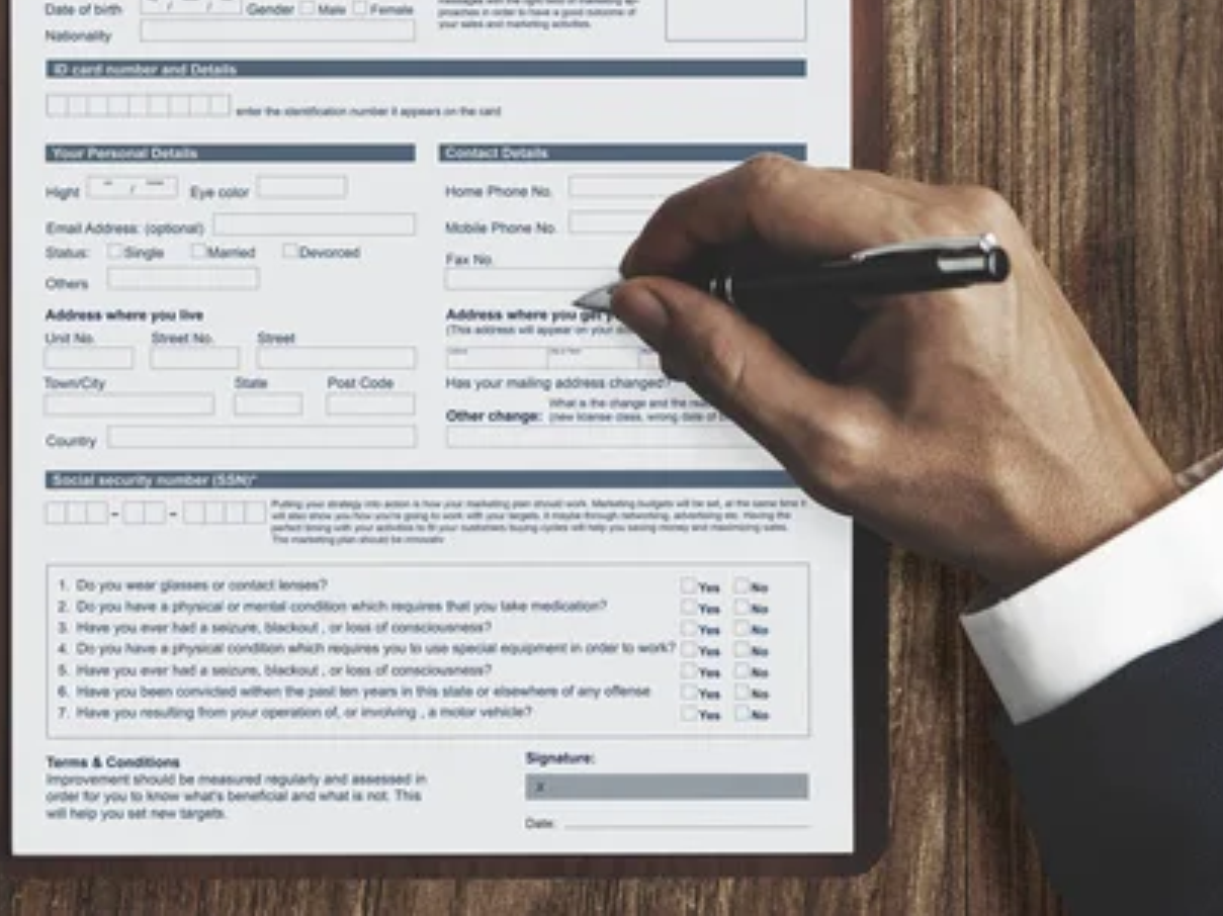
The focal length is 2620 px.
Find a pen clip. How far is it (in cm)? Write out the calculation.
Pixel: (933, 247)
Endpoints: (851, 256), (996, 241)
Apparent size = √((996 − 851)² + (256 − 241)²) = 146 px
Actual size ≈ 3.6 cm
Distance from the camera = focal length × actual size / apparent size = 2620 × 3.6 / 146 = 64.6 cm
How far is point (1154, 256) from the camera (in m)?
0.678
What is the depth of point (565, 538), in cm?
67.6
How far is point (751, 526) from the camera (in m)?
0.674
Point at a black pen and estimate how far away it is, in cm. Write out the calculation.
Pixel: (854, 274)
Endpoints: (575, 304), (1009, 256)
Apparent size = √((1009 − 575)² + (304 − 256)²) = 437 px
Actual size ≈ 10.7 cm
Distance from the camera = focal length × actual size / apparent size = 2620 × 10.7 / 437 = 64.2 cm
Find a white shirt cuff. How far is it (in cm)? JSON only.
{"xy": [1145, 583], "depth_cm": 63.1}
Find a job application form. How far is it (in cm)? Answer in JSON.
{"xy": [411, 283], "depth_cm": 67.6}
